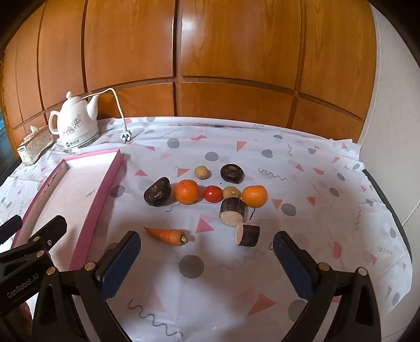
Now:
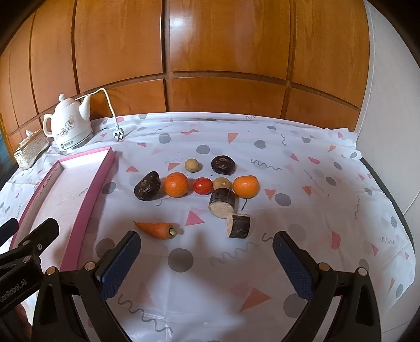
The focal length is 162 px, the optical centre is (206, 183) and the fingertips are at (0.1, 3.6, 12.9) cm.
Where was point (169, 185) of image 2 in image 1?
[180, 192]
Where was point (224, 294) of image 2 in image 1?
[231, 300]
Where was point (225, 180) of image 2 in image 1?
[235, 189]
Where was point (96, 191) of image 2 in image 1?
[104, 194]
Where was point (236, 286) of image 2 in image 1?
[243, 292]
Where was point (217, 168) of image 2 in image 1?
[226, 176]
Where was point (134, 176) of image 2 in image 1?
[143, 180]
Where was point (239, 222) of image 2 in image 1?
[249, 231]
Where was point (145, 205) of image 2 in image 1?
[155, 210]
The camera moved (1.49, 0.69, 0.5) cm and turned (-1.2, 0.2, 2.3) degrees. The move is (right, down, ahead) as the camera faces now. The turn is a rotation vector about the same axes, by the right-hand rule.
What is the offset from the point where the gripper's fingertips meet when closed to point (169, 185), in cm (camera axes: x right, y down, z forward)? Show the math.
In image 1: (180, 192)
Lens distortion: too large to triangulate
Depth ≈ 23.4 cm
Right of the camera ≈ -5.5 cm
Down from the camera ≈ 0.2 cm
Offset = (right, down, depth) - fingertips = (-5.5, 0.2, 23.4) - (0.1, 3.6, 12.9) = (-5.6, -3.4, 10.5) cm
Between the fingers? no
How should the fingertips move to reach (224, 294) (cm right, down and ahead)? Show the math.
In image 1: (231, 300)
Lens distortion: too large to triangulate
Depth ≈ 14.0 cm
Right of the camera ≈ 1.9 cm
Down from the camera ≈ 11.6 cm
Offset = (right, down, depth) - fingertips = (1.9, 11.6, 14.0) - (0.1, 3.6, 12.9) = (1.8, 8.0, 1.1) cm
Between the fingers? no
